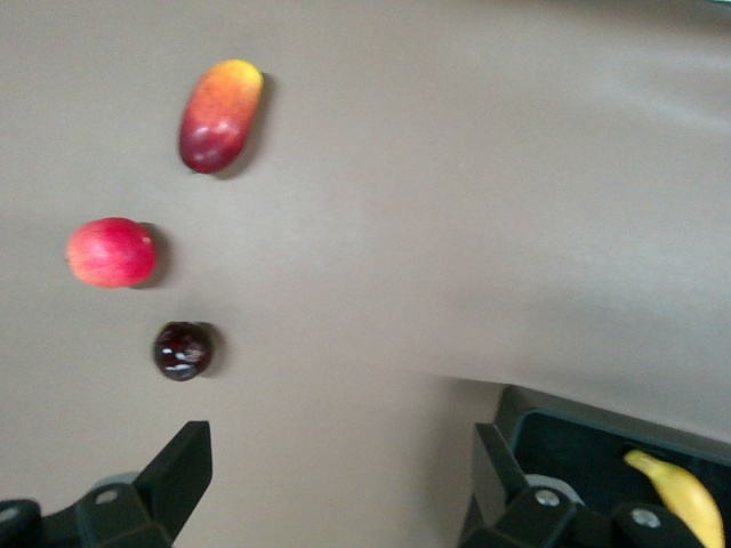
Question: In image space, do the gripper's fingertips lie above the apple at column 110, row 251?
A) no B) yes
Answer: A) no

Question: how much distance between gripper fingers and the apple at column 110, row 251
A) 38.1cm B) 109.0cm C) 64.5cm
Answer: A) 38.1cm

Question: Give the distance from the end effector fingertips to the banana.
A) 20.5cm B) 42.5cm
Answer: B) 42.5cm

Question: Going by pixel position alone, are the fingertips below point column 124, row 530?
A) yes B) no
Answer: B) no

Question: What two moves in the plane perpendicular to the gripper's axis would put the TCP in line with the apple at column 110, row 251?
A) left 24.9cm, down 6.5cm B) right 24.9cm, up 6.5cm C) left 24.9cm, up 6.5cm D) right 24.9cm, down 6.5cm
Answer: C) left 24.9cm, up 6.5cm

